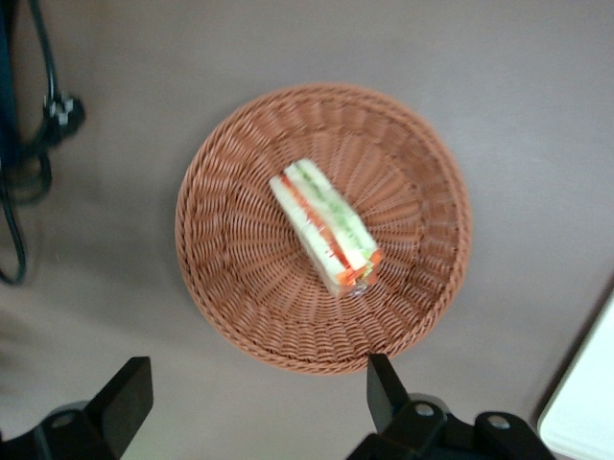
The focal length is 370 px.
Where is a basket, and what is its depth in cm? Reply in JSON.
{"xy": [250, 277], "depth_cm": 42.3}
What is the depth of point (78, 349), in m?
0.459
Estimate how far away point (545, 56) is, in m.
0.383
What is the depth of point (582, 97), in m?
0.391
